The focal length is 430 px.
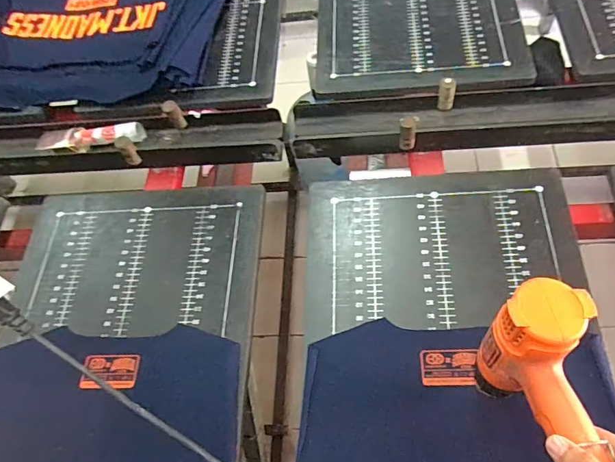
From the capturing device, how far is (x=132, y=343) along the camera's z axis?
65.4 centimetres

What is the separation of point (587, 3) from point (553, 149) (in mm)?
1050

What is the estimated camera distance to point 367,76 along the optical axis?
33.12 inches

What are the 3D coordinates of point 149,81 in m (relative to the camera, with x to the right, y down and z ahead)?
(-0.303, -0.285, 0.885)

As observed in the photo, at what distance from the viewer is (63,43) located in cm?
100.6

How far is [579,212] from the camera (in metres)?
0.702

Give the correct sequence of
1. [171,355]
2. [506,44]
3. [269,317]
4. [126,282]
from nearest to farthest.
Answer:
[171,355]
[126,282]
[506,44]
[269,317]

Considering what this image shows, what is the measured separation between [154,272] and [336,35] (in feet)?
1.953

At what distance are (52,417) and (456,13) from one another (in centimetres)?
104.4

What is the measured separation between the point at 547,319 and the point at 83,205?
0.761 meters

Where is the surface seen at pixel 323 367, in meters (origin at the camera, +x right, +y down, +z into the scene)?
(0.023, 0.188, 0.573)

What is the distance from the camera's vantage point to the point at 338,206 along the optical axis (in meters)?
0.702

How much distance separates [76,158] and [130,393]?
48.3cm

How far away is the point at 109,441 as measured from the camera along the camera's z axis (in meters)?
0.714

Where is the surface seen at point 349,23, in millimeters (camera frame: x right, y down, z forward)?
(90, -427, 932)

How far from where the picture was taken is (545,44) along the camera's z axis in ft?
2.791

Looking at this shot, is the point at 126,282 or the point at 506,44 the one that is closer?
the point at 126,282

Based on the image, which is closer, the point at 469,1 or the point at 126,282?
the point at 126,282

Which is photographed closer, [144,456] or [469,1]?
[144,456]

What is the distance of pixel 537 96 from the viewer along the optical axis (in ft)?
2.472

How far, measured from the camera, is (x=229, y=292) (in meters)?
0.664

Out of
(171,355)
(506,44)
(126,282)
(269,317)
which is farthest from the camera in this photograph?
(269,317)

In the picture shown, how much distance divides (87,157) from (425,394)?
75.6cm
